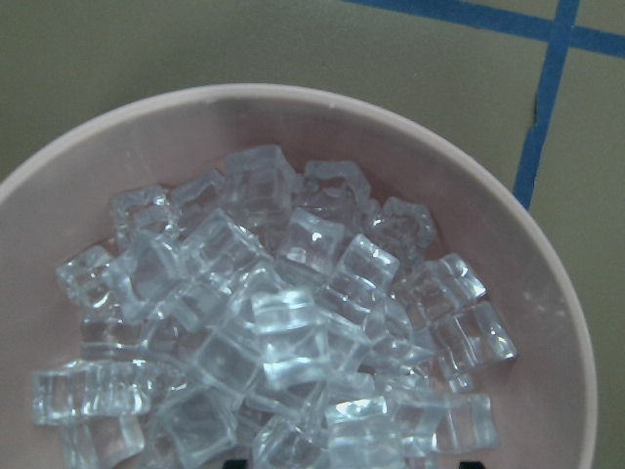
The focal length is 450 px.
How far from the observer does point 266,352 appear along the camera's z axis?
0.452 ft

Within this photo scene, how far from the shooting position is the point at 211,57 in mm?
210

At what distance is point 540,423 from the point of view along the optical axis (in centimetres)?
15.3

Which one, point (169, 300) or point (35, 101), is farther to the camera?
point (35, 101)

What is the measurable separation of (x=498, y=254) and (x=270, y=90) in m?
0.09

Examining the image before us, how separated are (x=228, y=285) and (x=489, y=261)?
94 mm

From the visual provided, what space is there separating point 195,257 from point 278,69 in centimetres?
10.1

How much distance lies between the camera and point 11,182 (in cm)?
11.9

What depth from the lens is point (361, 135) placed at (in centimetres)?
13.3

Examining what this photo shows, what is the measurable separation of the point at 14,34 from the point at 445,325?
22.9 centimetres

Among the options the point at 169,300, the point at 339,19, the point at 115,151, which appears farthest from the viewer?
the point at 339,19

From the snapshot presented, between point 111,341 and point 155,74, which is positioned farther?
point 155,74

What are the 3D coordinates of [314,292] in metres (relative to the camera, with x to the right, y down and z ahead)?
(0.000, 0.022, 0.167)

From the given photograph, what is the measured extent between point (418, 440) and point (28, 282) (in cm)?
15.2

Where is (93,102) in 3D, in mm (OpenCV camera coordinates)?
(-103, -61, 211)

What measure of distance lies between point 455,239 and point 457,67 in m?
0.09

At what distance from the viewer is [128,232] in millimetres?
167

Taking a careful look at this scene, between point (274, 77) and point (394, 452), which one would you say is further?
point (274, 77)

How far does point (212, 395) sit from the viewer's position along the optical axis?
6.69 inches

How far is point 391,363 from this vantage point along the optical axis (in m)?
0.17

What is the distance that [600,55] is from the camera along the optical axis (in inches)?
8.44

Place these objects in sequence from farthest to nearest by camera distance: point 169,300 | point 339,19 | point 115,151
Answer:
1. point 339,19
2. point 169,300
3. point 115,151

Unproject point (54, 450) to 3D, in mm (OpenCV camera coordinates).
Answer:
(-100, 84, 174)
